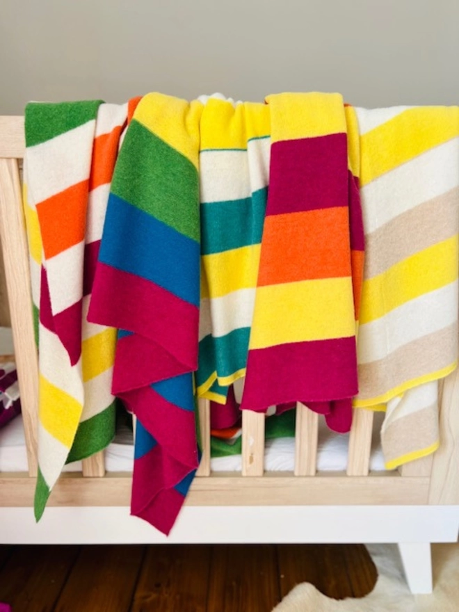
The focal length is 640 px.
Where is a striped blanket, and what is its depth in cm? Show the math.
Location: (68, 277)
Edges: (37, 516), (71, 104)
Apparent size = √((71 − 37)² + (516 − 104)²) = 413 px
True size ≈ 68.0 cm
Depth = focal length × true size ÷ apparent size = 640 × 68.0 ÷ 413 = 105.4 cm
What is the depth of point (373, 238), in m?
1.09
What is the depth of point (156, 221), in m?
1.04
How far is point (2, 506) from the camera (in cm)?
127.3
